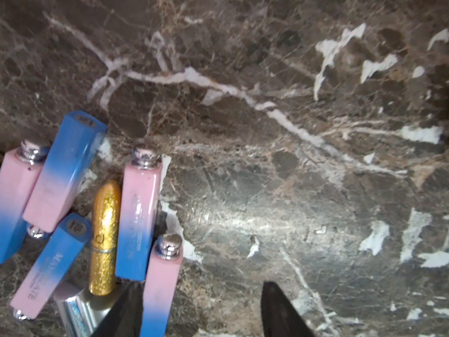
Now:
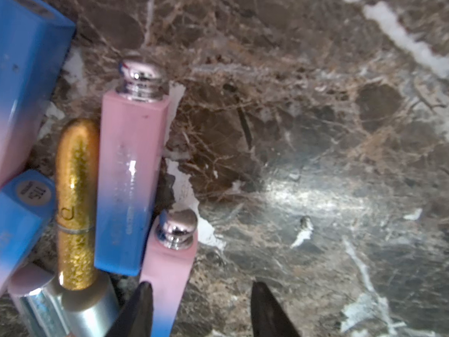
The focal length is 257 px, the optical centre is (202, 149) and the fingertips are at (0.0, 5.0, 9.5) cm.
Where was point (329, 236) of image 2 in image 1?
[271, 248]
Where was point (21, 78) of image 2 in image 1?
[79, 160]
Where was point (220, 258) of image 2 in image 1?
[200, 269]
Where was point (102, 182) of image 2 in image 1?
[122, 218]
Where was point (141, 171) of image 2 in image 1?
[146, 210]
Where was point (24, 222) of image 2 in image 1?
[71, 246]
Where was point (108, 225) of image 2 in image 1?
[125, 245]
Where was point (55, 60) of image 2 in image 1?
[95, 146]
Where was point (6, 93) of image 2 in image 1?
[69, 168]
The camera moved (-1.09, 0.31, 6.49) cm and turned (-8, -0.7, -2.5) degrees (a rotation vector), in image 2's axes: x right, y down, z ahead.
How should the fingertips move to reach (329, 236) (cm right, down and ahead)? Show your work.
Match in image 1: (271, 248)
Lens distortion: small
Without the rotation = (271, 248) rotated by (8, 0.7, 2.5) degrees = (268, 212)
Disparity in x = 268 - 329 = -61 px
Pixels from centre = 268 - 202 = 66 px
Depth = (focal length × move right - pixels from centre × move ahead) / disparity = (257 × (-1.09) - 66 × 6.49) / (-61) = (-280.13 - 428.34) / (-61) = -708.47 / (-61) = 11.6 cm
Right of the camera ≈ 5.8 cm
Down from the camera ≈ 3.7 cm
Offset = (right, down, depth) - fingertips = (5.8, 3.7, 11.6) - (0.0, 5.0, 9.5) = (5.8, -1.3, 2.1) cm
Between the fingers? no
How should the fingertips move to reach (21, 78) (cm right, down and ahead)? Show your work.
Match in image 1: (79, 160)
Lens distortion: small
Without the rotation = (79, 160) rotated by (8, 0.7, 2.5) degrees = (83, 119)
Disparity in x = 83 - 21 = 62 px
Pixels from centre = 83 - 202 = -119 px
Depth = (focal length × move right - pixels from centre × move ahead) / disparity = (257 × (-1.09) - (-119) × 6.49) / 62 = (-280.13 - (-772.31)) / 62 = 492.18 / 62 = 7.9 cm
Right of the camera = (x - centre x) × depth / focal length = (21 - 202) × 7.9 / 257 = -5.6 cm
Down from the camera = (y - centre y) × depth / focal length = (78 - 149) × 7.9 / 257 = -2.2 cm
Offset = (right, down, depth) - fingertips = (-5.6, -2.2, 7.9) - (0.0, 5.0, 9.5) = (-5.6, -7.2, -1.6) cm
Between the fingers? no
